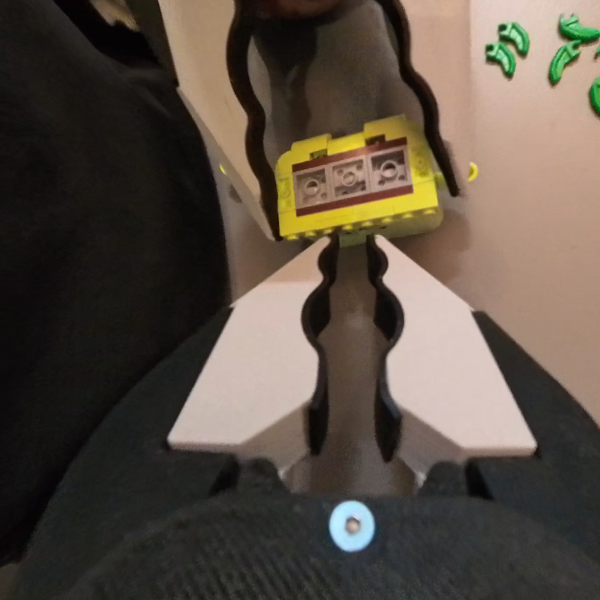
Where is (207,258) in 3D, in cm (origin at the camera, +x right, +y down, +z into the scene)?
(-4.7, -2.3, 20.6)

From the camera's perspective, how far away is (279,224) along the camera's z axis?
0.506ft

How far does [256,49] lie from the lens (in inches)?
8.32

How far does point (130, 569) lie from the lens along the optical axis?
5.2 centimetres

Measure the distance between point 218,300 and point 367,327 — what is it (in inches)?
3.24

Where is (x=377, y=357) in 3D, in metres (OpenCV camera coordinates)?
(0.038, 0.027, 0.174)

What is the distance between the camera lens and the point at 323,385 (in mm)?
77

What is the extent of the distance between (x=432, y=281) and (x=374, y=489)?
0.12 meters

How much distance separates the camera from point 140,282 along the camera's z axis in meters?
0.18

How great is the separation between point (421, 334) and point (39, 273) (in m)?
0.15

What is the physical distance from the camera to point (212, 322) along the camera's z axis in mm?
95

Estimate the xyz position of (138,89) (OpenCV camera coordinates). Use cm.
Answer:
(-8.5, -11.5, 20.8)

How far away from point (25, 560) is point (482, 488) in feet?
0.22

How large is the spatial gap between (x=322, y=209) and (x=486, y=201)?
76 millimetres

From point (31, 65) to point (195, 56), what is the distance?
4.03 inches

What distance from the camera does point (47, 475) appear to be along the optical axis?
170 mm

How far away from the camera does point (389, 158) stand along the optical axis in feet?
0.44

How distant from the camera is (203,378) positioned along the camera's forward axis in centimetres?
8.1
